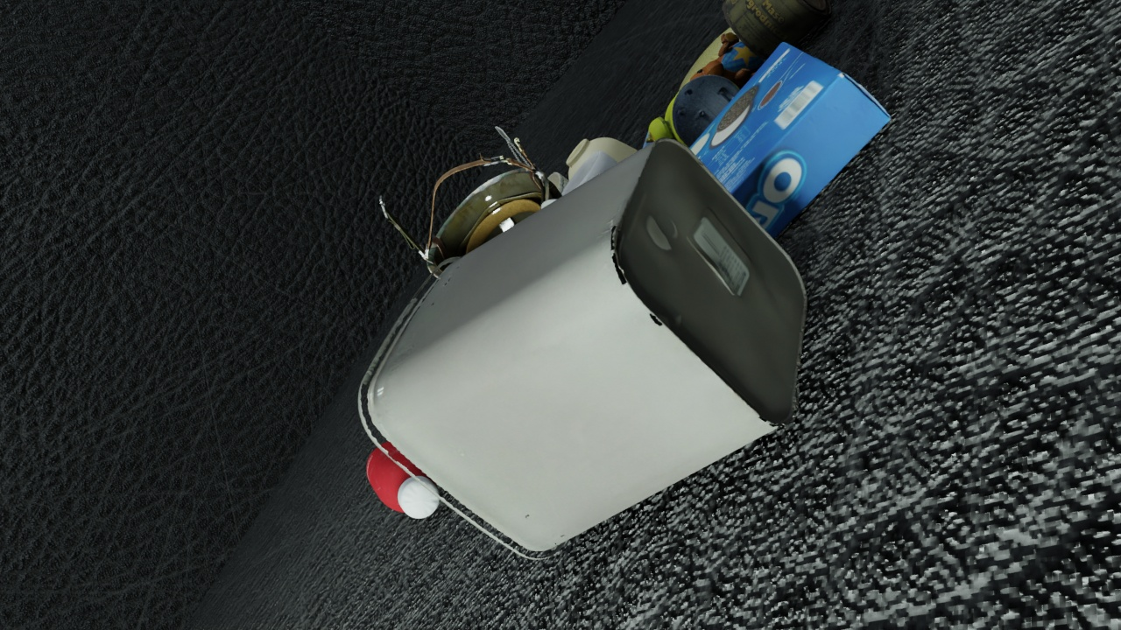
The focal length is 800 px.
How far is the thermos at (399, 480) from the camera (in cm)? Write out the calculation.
Edges: (368, 456), (431, 514)
Actual size across the view ≈ 10.6 cm
Size in pixels = sqrt((431 - 368)^2 + (514 - 456)^2) = 86 px
Distance from the camera = focal length * actual size / size in pixels = 800 * 10.6 / 86 = 98.6 cm
